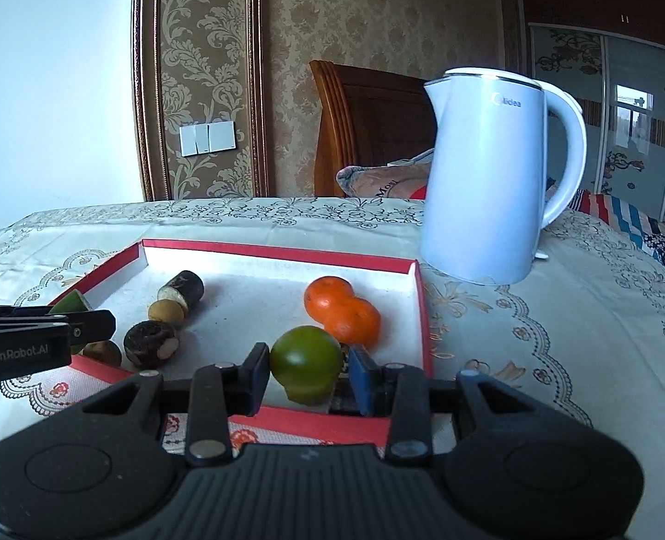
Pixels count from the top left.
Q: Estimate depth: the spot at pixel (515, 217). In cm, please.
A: 33.9
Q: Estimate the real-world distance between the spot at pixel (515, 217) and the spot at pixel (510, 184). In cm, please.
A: 3.8
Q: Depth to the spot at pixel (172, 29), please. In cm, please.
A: 72.2
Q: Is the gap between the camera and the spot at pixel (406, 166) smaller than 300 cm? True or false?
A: true
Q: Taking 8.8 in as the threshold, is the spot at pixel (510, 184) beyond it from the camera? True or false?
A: true
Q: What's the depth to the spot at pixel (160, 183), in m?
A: 0.883
